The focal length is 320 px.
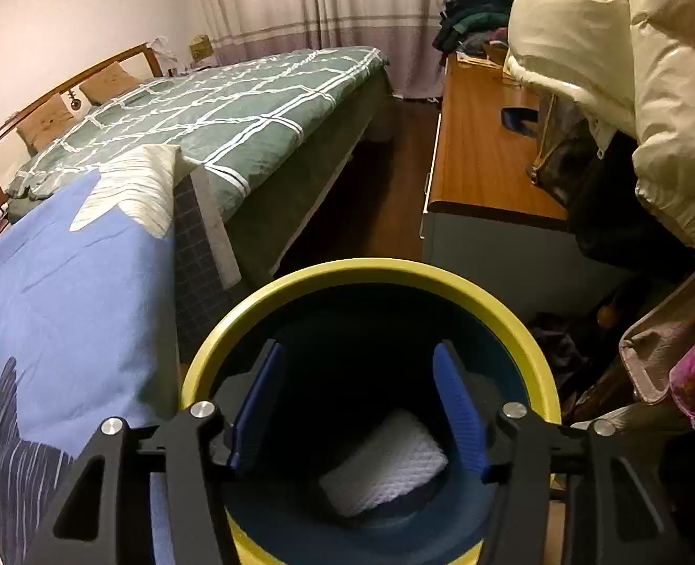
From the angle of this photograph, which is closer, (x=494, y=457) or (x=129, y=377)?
(x=494, y=457)

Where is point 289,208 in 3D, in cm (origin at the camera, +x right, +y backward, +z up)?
(-17.3, -93.1, 21.8)

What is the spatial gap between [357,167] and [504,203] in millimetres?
1502

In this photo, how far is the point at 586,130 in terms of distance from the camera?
0.349 m

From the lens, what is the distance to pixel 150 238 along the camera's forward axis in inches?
8.77

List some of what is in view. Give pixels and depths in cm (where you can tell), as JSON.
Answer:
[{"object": "white foam netting", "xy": [384, 462]}, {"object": "checked green bed", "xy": [235, 113], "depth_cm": 91.4}, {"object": "yellow-rimmed bin", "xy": [308, 284], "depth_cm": 23.6}]

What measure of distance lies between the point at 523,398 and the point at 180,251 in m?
0.439

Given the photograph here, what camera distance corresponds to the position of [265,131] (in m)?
0.774

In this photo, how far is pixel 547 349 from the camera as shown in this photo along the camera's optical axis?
21.90 inches

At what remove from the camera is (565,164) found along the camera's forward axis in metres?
0.413

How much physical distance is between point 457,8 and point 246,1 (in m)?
1.887

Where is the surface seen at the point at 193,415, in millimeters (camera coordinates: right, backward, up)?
(-40, -72, -35)

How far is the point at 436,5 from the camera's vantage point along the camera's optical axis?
1.740 m

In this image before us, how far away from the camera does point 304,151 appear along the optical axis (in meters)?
0.942

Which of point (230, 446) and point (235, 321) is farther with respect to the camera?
point (235, 321)

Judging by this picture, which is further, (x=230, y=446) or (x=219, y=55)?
(x=219, y=55)

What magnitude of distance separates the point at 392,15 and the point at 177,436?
2852 mm

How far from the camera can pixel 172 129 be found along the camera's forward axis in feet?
3.155
